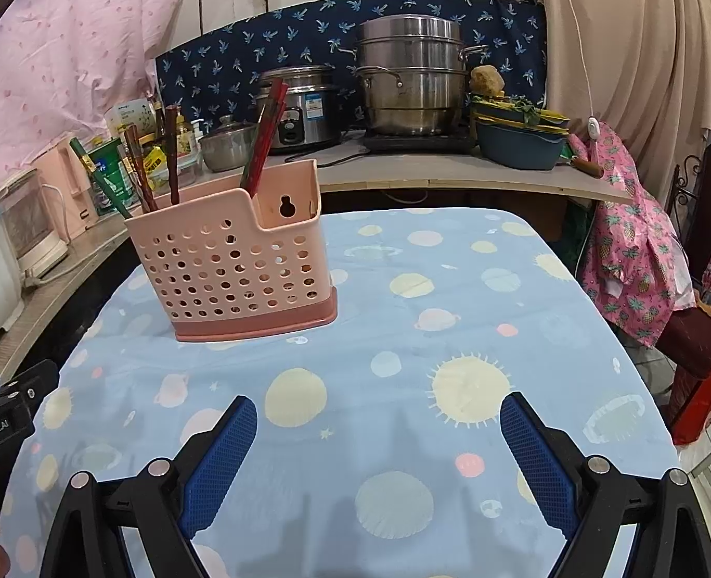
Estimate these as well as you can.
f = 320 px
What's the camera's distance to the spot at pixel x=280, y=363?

The camera is 10.8 inches from the spot at pixel x=280, y=363.

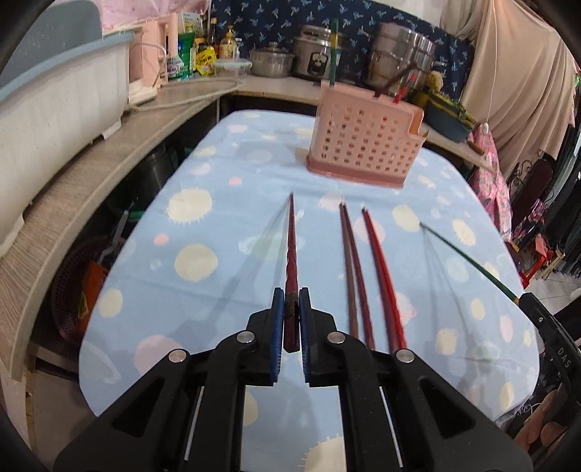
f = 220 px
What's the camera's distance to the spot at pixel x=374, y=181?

The camera is 14.2 inches from the spot at pixel x=374, y=181.

